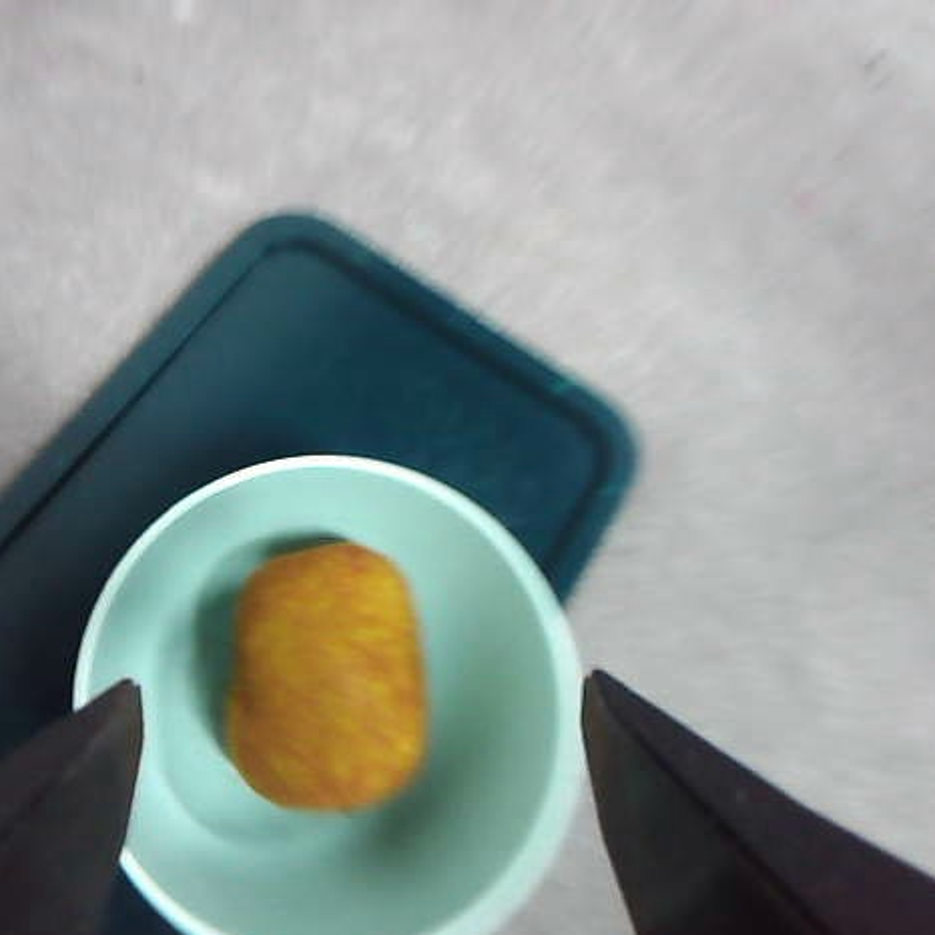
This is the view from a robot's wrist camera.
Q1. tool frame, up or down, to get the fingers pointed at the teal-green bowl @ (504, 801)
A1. down

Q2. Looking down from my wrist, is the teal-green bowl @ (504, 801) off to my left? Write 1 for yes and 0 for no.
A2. 0

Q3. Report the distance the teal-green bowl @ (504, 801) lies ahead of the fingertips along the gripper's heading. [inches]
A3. 3.3 in

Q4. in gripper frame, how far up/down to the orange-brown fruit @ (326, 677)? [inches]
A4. down 2.2 in

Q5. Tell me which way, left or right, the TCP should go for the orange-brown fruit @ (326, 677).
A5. left

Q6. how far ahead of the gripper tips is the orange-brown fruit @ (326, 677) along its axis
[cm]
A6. 9.4 cm

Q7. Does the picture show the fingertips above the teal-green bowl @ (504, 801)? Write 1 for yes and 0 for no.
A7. 1

